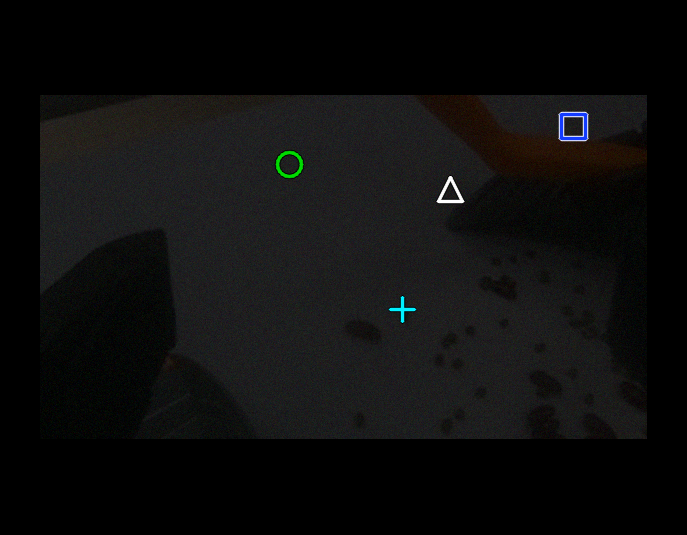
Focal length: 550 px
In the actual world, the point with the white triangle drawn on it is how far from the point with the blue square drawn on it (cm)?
17.2 centimetres
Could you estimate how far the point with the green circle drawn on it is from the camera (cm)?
37.7 centimetres
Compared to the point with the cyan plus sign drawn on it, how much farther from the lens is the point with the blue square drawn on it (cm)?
18.4 centimetres
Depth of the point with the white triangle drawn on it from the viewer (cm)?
37.2 centimetres
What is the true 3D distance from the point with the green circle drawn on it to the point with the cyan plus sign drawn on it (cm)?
14.9 centimetres
